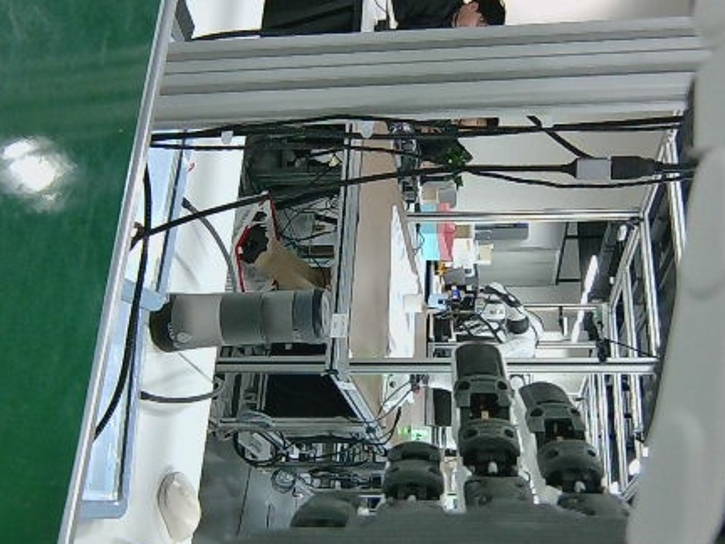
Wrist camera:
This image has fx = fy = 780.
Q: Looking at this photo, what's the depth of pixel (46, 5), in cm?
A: It's about 30.5 centimeters away.
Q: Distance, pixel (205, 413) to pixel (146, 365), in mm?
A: That's roughly 220 millimeters.
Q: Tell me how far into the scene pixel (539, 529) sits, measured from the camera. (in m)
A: It's about 0.093 meters away.
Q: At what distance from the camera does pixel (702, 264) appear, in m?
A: That's 0.072 meters.
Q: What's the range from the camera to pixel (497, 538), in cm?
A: 9.1 centimeters, roughly.
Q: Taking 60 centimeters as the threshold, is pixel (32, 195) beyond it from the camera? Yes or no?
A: No
